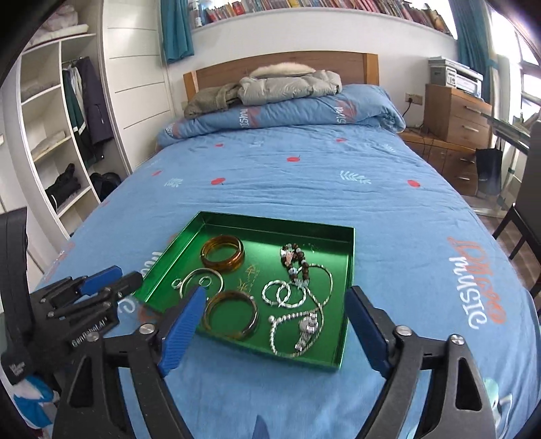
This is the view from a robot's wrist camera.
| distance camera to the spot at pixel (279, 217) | 42.0cm. |
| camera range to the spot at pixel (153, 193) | 59.6cm. |
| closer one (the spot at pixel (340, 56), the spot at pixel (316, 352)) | The spot at pixel (316, 352). |
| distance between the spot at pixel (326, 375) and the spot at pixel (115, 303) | 22.2cm. |
